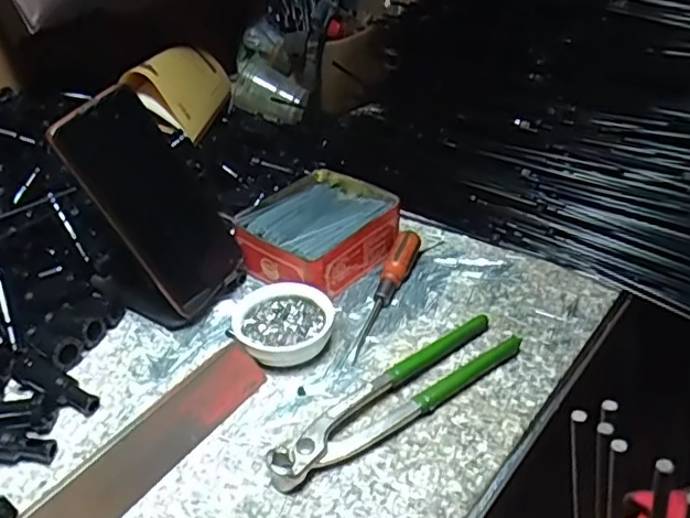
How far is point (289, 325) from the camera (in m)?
0.460
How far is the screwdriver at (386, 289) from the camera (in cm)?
50.2
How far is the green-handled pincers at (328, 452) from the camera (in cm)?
42.0
